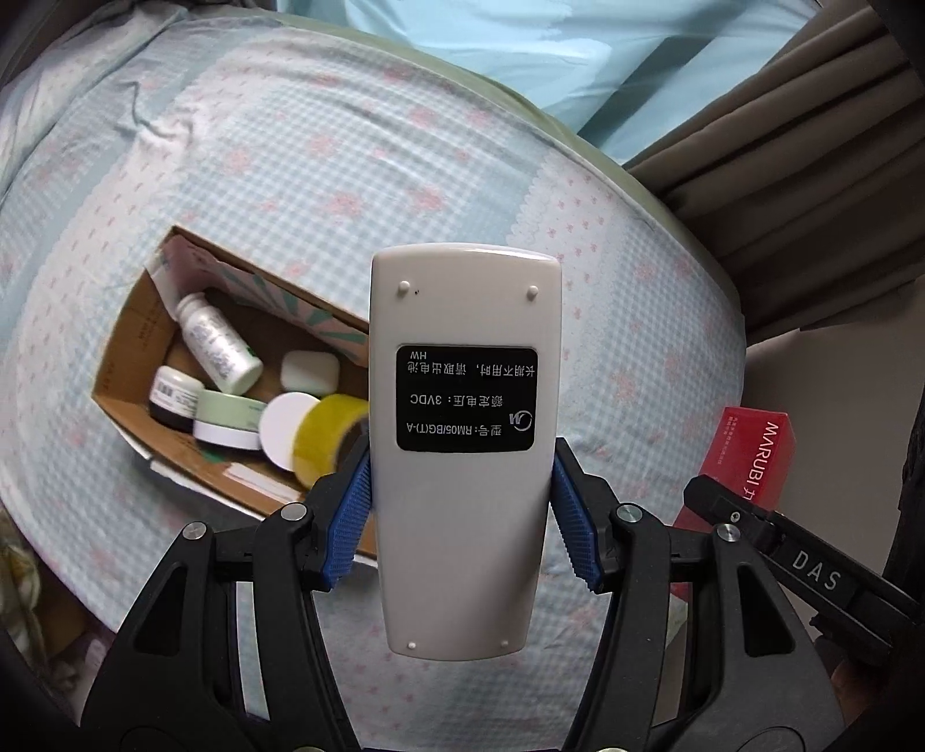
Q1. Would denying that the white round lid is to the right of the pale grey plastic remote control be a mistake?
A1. no

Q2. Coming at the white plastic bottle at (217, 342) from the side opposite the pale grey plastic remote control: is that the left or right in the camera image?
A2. left

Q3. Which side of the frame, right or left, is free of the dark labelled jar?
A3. right

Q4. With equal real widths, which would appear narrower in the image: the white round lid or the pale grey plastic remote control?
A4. the white round lid

